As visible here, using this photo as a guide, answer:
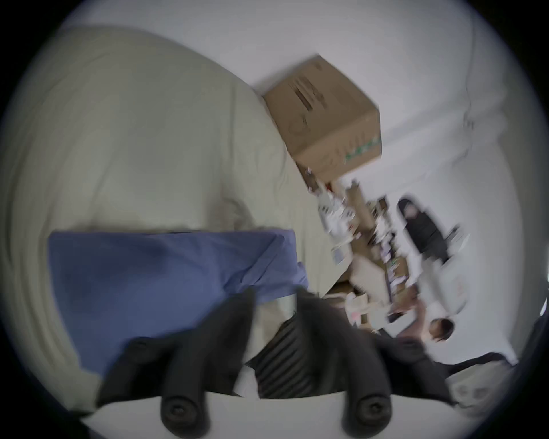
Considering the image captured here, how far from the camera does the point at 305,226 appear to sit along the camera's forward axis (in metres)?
0.630

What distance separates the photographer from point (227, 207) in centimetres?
30.9

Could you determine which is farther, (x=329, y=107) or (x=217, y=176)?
(x=329, y=107)

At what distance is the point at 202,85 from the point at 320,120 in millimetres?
576

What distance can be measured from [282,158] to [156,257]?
683 millimetres

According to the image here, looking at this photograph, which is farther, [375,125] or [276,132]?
[276,132]

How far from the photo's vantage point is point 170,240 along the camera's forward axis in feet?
0.590

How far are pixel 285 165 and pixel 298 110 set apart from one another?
384mm

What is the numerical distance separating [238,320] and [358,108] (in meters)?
0.899

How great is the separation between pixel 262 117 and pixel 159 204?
75.2 centimetres

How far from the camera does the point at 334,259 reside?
81.1 cm

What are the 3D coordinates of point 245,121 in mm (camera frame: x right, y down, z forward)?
(-112, -374, 537)

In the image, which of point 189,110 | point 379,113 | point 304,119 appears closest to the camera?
point 189,110

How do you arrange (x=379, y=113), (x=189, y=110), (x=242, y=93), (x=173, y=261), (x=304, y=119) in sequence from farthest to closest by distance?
1. (x=304, y=119)
2. (x=242, y=93)
3. (x=379, y=113)
4. (x=189, y=110)
5. (x=173, y=261)

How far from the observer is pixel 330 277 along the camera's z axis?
67.7 cm

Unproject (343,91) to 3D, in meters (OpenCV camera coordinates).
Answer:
(0.366, -0.685, 0.634)

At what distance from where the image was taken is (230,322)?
0.212ft

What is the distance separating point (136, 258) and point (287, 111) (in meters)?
0.993

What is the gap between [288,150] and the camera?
0.795 m

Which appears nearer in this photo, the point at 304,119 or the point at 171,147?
the point at 171,147

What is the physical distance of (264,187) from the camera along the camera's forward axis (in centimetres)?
46.8

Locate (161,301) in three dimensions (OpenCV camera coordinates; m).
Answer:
(-0.128, 0.092, 0.140)

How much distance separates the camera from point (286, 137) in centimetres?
80.8
